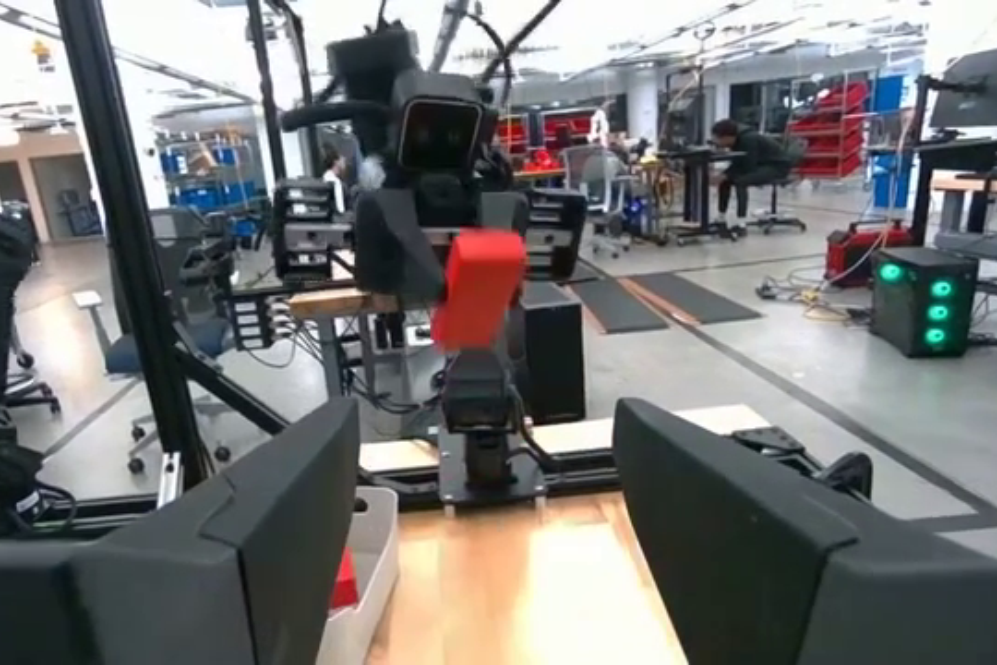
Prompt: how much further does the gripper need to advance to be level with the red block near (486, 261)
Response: 6.8 inches

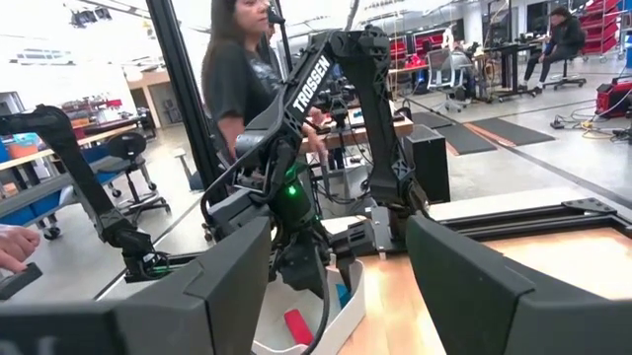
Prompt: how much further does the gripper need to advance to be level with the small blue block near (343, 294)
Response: 11.3 inches

